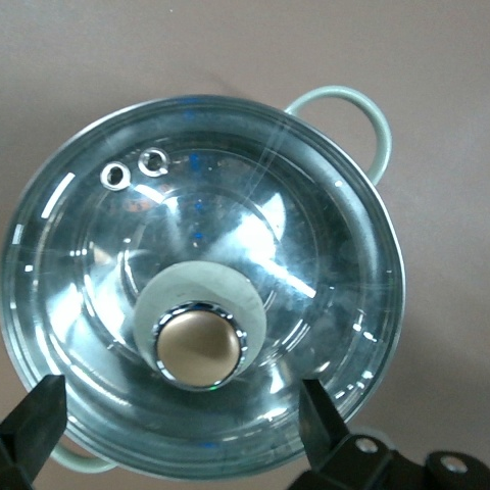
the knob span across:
1.5 inches
